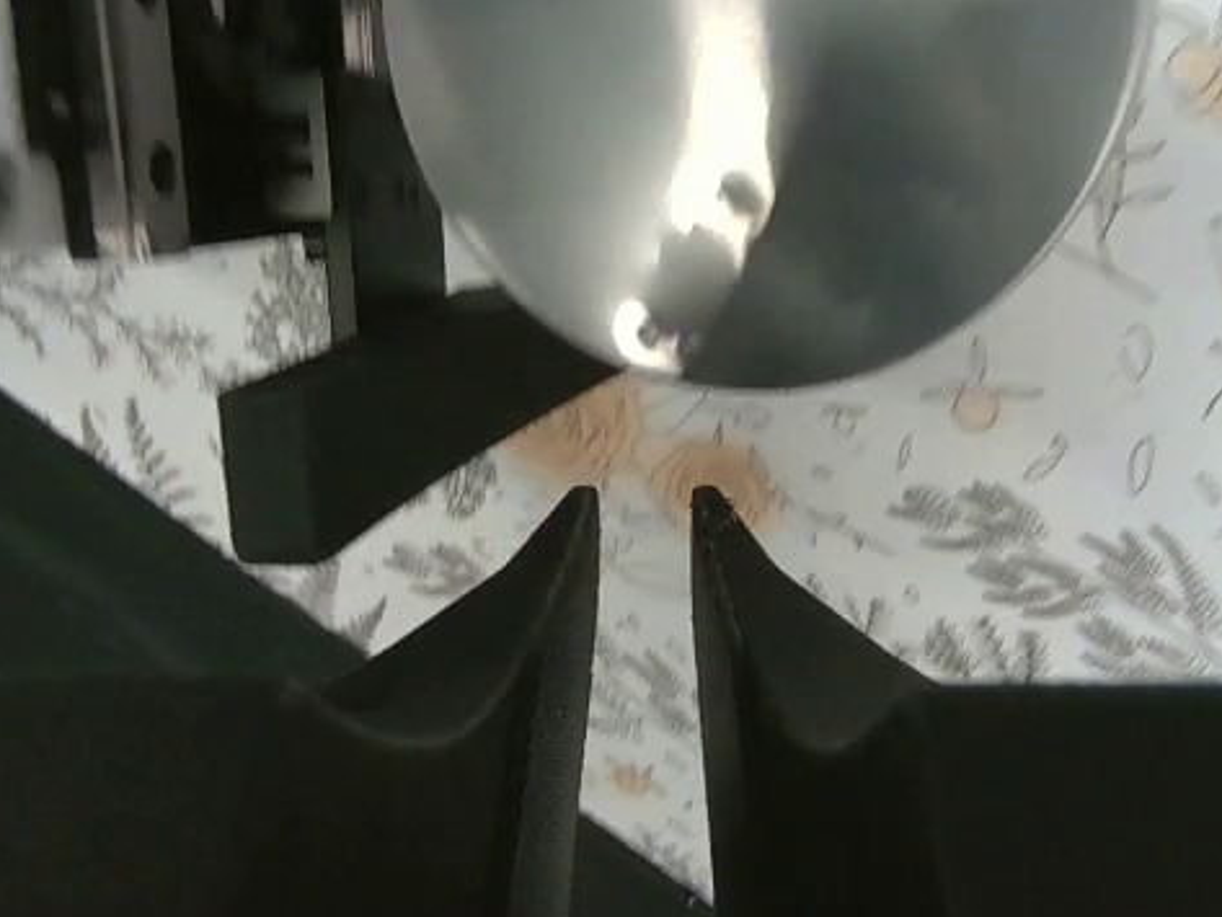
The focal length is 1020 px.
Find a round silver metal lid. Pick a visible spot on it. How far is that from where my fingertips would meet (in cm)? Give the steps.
Where the fingertips would meet: at (642, 508), depth ≈ 14.9 cm
Round silver metal lid: at (768, 29), depth ≈ 10.5 cm
Ahead = object depth − fingertip depth = 10.5 − 14.9 = -4.4 cm
Right of the fingertips ≈ 1.4 cm
Down from the fingertips ≈ -5.5 cm
Total distance = √(ahead² + right² + down²) = √((-4.4)² + 1.4² + (-5.5)²) = 7.2 cm
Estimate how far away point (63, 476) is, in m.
0.318
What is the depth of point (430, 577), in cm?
28.3
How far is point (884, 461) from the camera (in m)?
0.227
